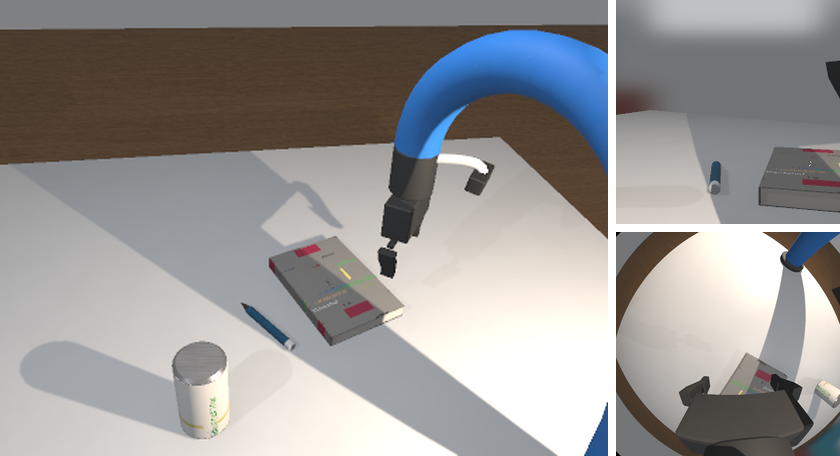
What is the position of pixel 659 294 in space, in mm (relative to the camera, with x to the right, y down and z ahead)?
(-242, -170, 261)

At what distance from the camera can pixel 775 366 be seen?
0.260m

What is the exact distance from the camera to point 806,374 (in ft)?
0.838

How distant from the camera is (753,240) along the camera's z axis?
0.214 m

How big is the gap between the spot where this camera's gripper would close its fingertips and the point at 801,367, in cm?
23.8

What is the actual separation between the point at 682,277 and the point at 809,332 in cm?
44.8

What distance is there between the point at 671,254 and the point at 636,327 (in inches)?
12.84

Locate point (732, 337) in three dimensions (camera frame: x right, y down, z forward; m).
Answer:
(0.010, -0.018, 0.260)

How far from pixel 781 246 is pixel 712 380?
547mm

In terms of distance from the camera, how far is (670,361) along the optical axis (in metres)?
0.282

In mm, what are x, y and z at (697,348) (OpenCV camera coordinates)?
(-84, 11, 270)

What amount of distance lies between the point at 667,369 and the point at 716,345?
0.196 meters

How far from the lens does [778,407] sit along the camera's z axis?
68mm

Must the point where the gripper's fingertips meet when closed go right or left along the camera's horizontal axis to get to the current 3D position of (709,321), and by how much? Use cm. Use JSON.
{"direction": "left", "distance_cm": 7.1}

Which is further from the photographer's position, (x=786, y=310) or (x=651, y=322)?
(x=651, y=322)

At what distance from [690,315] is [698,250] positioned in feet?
0.832

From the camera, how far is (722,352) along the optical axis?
266mm

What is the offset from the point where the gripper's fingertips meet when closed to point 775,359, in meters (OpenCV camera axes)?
(0.113, -0.019, 0.098)

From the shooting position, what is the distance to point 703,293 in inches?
9.92

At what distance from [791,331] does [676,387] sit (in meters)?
0.410

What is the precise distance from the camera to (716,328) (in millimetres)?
261

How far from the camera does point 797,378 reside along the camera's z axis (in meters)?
0.259
